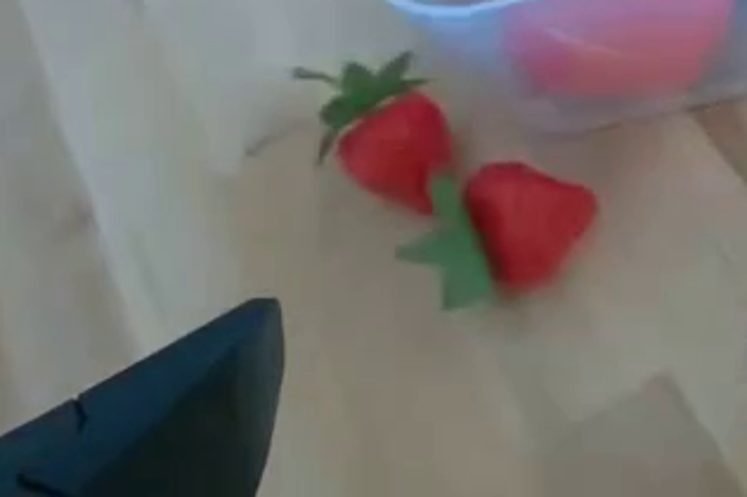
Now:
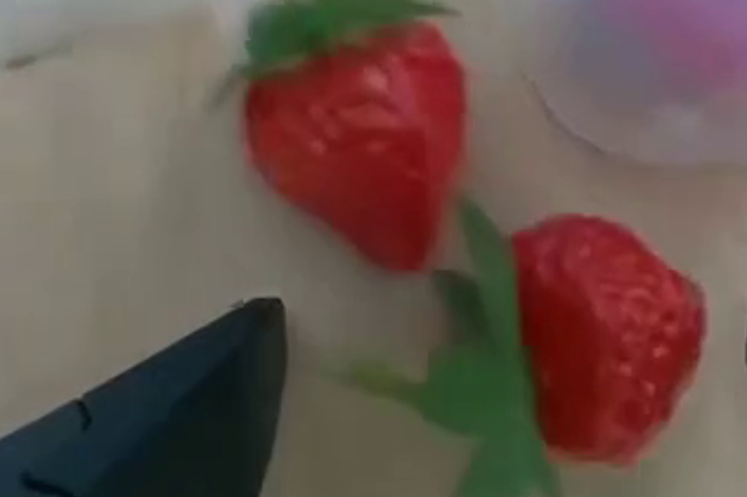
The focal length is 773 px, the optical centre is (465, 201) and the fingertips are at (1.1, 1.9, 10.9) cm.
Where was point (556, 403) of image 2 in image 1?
[500, 259]
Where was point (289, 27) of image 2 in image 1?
[343, 107]
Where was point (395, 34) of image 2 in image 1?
[397, 99]
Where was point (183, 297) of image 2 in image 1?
[335, 251]
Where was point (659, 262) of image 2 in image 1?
[549, 179]
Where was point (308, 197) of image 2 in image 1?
[377, 186]
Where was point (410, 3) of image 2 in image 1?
[403, 82]
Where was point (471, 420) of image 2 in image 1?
[439, 258]
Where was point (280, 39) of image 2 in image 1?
[340, 114]
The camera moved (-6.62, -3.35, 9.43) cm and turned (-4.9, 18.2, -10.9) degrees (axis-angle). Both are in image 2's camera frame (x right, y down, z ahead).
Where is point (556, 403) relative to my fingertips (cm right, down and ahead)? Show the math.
In image 1: (500, 259)
Lens distortion: small
Corrected for the turn = (500, 259) rotated by (4.9, -18.2, 10.9) degrees = (245, 175)
Parallax in x = 245 - 556 = -311 px
Pixels from centre = 245 - 465 = -220 px
Depth = (focal length * move right - pixels from centre * move ahead) / parallax = (773 * (-6.62) - (-220) * 9.43) / (-311) = (-5117.26 - (-2074.6)) / (-311) = -3042.66 / (-311) = 9.8 cm
Right of the camera = (x - centre x) * depth / focal length = (556 - 465) * 9.8 / 773 = 1.2 cm
Down from the camera = (y - centre y) * depth / focal length = (403 - 201) * 9.8 / 773 = 2.6 cm
From the fingertips = (right, down, depth) - fingertips = (1.2, 2.6, 9.8) - (1.1, 1.9, 10.9) = (0.1, 0.7, -1.1) cm
Is that point where the fingertips would close? yes
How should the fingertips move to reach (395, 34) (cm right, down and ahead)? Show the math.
In image 1: (397, 99)
Lens distortion: small
Corrected for the turn = (397, 99) rotated by (4.9, -18.2, 10.9) degrees = (162, -17)
Parallax in x = 162 - 395 = -233 px
Pixels from centre = 162 - 465 = -303 px
Depth = (focal length * move right - pixels from centre * move ahead) / parallax = (773 * (-6.62) - (-303) * 9.43) / (-233) = (-5117.26 - (-2857.29)) / (-233) = -2259.97 / (-233) = 9.7 cm
Right of the camera = (x - centre x) * depth / focal length = (395 - 465) * 9.7 / 773 = -0.9 cm
Down from the camera = (y - centre y) * depth / focal length = (34 - 201) * 9.7 / 773 = -2.1 cm
From the fingertips = (right, down, depth) - fingertips = (-0.9, -2.1, 9.7) - (1.1, 1.9, 10.9) = (-2.0, -4.0, -1.2) cm
Is that point where the fingertips would close? no
